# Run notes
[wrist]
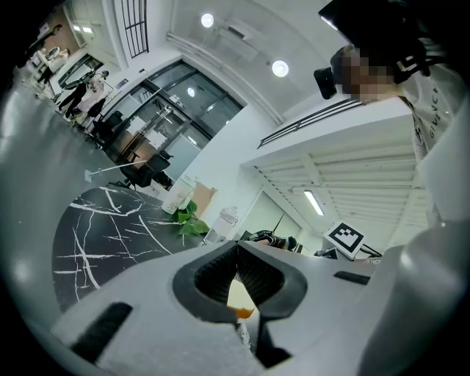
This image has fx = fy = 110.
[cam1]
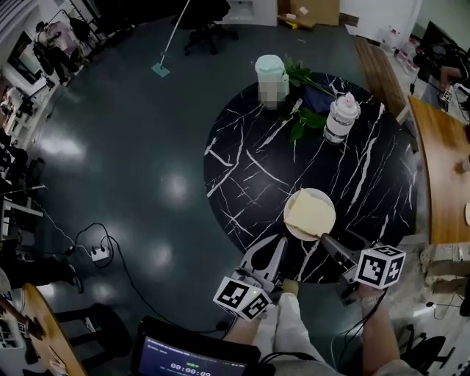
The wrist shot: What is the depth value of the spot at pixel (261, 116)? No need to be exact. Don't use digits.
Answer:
three hundred eighty-two centimetres
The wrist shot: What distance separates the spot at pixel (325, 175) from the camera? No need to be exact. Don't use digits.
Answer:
two hundred eight centimetres
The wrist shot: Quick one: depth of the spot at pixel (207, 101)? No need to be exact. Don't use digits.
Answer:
three hundred thirty-four centimetres
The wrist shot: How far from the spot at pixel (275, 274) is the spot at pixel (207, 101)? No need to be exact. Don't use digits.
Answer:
four hundred sixty-seven centimetres
